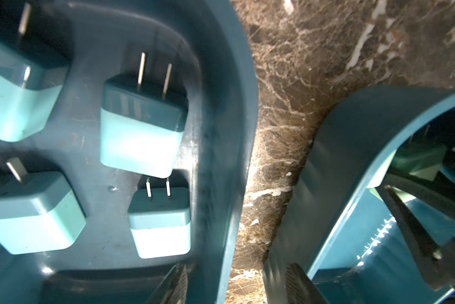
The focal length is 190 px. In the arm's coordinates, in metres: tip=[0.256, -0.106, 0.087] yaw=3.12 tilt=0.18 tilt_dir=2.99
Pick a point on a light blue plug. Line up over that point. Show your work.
Light blue plug: at (17, 71)
Going straight down, the gripper lands at: (232, 259)
Error right in the picture ≈ -0.085 m
Error up in the picture ≈ 0.085 m
Picture right, in the arm's axes = (cos(yaw), sin(yaw)) = (cos(3.12), sin(3.12)) = (-1.000, 0.022)
Picture up, in the arm's axes = (-sin(yaw), cos(yaw)) = (-0.022, -1.000)
Move = error right · picture right + error up · picture up = -0.085 · (-1.000, 0.022) + 0.085 · (-0.022, -1.000) = (0.083, -0.087) m
New position = tip + move = (0.256, -0.106) + (0.083, -0.087) = (0.339, -0.193) m
Length of the move = √(0.083² + (-0.087)²) = 0.120 m
Lined up before moving (within 0.02 m)? 0.120 ≥ 0.02, so no
